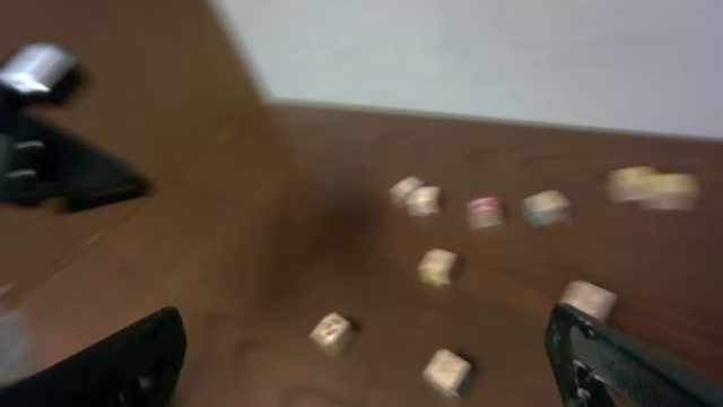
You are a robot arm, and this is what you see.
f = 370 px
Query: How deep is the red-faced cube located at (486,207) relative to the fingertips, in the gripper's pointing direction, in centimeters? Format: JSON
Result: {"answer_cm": 38.2}
